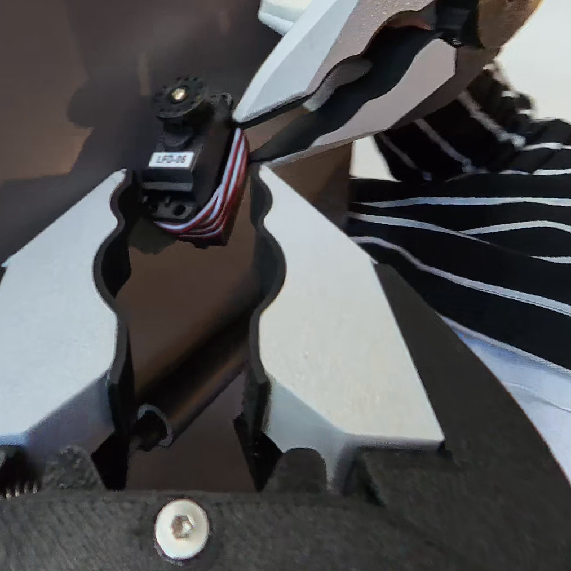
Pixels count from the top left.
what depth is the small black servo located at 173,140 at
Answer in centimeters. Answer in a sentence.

The small black servo located at 173,140 has a depth from the camera of 13.8 cm.

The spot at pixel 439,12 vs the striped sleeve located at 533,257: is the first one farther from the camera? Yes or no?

no

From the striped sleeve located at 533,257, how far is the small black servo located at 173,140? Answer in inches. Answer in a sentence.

The distance from the striped sleeve located at 533,257 to the small black servo located at 173,140 is 9.6 in.

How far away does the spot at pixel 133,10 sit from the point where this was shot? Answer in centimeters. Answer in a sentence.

The spot at pixel 133,10 has a depth from the camera of 13.8 cm.

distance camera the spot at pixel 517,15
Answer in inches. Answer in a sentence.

The distance from the camera to the spot at pixel 517,15 is 8.1 in.

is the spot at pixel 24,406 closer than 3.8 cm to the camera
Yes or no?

no

